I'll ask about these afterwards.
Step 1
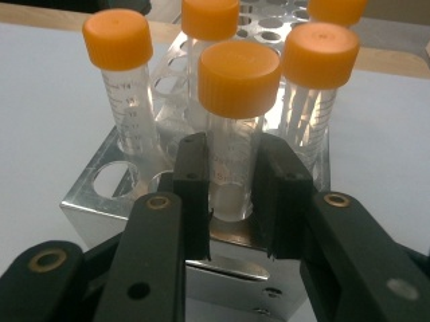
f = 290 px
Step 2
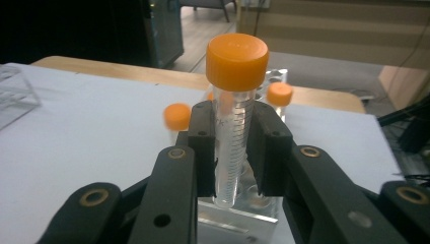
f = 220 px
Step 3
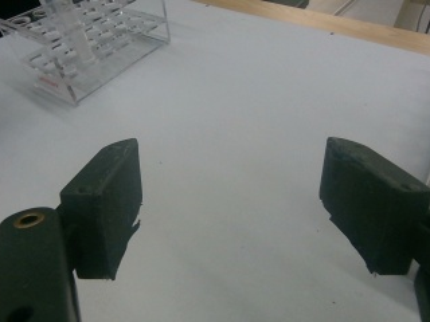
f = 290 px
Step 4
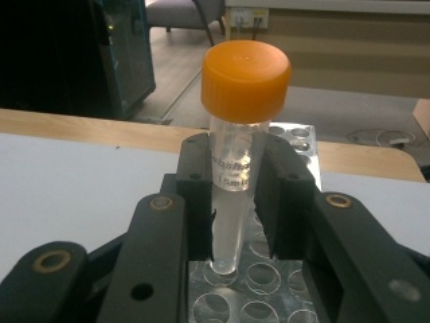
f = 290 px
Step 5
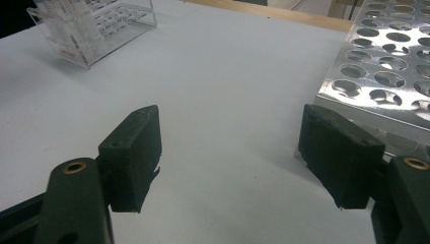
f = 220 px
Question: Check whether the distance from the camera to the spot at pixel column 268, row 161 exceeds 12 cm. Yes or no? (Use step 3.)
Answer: Yes

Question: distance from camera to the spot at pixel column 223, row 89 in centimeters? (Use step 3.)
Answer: Approximately 30.7 cm

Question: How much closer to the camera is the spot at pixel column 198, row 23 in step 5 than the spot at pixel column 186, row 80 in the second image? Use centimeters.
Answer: 9.2 cm

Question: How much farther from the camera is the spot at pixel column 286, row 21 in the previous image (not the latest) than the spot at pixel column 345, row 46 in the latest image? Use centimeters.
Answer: 109.9 cm

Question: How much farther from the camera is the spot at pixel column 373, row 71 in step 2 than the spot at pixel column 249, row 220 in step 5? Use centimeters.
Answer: 181.1 cm

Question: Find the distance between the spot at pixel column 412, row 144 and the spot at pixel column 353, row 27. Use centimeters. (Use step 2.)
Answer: Approximately 72.9 cm

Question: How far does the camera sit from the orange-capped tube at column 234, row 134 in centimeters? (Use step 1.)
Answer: Approximately 7.3 cm

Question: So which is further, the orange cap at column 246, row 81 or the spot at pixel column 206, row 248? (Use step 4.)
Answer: The spot at pixel column 206, row 248

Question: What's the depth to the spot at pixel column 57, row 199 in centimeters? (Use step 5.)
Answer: Approximately 5.5 cm

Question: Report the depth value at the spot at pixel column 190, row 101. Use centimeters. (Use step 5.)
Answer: Approximately 26.3 cm

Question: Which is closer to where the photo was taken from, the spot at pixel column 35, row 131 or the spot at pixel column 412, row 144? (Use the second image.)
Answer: The spot at pixel column 35, row 131

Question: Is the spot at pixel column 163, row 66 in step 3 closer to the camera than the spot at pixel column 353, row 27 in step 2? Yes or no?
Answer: Yes

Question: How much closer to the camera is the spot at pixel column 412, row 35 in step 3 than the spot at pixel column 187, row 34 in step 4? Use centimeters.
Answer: 335.0 cm

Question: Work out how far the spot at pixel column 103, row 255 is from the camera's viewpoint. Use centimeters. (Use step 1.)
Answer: Approximately 6.7 cm

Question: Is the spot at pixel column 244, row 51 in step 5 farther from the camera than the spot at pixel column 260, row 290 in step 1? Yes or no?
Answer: Yes

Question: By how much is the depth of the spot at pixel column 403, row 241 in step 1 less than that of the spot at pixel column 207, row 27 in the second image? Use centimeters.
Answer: 287.5 cm

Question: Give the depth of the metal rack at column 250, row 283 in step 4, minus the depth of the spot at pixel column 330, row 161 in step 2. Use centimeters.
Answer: 9.2 cm

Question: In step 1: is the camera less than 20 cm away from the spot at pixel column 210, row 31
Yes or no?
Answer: Yes

